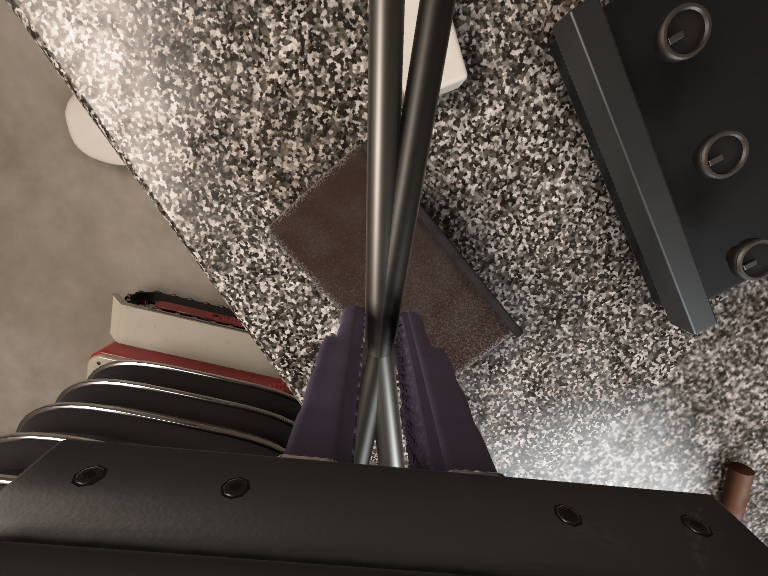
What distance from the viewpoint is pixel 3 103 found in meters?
0.905

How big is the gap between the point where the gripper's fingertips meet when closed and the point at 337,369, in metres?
0.077

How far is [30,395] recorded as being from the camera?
1.105 meters

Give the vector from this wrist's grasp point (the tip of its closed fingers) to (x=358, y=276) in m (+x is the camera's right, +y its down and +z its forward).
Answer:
(-0.025, -0.035, 0.202)

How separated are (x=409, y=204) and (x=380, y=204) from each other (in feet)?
0.046

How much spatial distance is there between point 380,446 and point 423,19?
0.219 metres

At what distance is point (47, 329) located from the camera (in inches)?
41.50

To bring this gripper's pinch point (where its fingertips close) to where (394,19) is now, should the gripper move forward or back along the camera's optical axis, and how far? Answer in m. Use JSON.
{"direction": "back", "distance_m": 0.041}

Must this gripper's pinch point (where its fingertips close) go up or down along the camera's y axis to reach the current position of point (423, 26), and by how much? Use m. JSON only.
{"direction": "up", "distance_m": 0.137}

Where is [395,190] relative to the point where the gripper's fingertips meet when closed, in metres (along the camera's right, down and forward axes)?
(0.007, -0.070, -0.022)

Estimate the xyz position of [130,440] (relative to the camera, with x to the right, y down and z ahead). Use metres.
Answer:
(-0.418, 0.252, 0.630)

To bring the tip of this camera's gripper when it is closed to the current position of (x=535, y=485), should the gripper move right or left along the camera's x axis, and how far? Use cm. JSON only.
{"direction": "right", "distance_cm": 3.1}

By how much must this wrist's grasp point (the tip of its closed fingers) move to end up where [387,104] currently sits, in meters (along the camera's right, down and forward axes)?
(0.003, -0.106, -0.034)

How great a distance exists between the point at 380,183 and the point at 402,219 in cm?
2.0

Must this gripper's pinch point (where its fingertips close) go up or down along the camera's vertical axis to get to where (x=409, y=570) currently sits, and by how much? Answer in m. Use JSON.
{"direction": "down", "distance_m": 0.020}

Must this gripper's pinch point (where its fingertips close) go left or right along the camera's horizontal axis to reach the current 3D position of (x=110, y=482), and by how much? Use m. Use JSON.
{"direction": "left", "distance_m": 0.043}

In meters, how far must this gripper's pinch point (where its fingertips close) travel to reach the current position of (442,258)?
0.216

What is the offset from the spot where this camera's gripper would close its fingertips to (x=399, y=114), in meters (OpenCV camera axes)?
(0.009, -0.104, -0.028)

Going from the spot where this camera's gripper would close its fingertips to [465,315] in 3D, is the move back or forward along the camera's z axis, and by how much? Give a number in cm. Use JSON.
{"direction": "forward", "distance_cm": 21.6}

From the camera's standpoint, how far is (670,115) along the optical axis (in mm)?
411
